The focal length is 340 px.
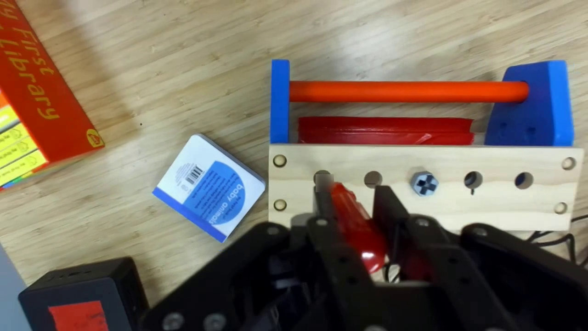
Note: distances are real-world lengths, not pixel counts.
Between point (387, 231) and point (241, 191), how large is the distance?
0.241 metres

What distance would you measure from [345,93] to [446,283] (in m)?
0.233

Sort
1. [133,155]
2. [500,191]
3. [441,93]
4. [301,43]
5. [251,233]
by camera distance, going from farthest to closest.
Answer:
[133,155], [301,43], [441,93], [500,191], [251,233]

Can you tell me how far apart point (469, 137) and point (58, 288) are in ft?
1.554

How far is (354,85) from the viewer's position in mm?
301

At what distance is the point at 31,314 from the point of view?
368mm

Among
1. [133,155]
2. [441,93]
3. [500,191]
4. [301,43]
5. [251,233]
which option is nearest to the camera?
[251,233]

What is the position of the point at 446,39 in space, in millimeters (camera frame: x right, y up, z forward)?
(159, 134, 353)

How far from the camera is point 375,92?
0.301 m

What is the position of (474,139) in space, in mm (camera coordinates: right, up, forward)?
(199, 31, 373)

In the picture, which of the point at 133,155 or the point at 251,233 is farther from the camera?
the point at 133,155

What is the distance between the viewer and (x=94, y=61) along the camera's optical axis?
1.180 feet

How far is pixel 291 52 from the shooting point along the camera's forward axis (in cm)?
35.7

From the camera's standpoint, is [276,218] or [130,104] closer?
[276,218]

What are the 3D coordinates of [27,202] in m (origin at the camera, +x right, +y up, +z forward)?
(-0.311, -0.041, 0.393)

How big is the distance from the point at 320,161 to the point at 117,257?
29.8 centimetres

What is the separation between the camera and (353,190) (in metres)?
0.267

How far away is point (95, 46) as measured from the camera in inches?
14.04

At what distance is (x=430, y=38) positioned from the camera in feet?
1.159

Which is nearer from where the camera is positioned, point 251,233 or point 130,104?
point 251,233

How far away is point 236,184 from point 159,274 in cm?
15.7

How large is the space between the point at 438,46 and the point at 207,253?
34.8 centimetres

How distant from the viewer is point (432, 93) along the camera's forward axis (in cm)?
30.1
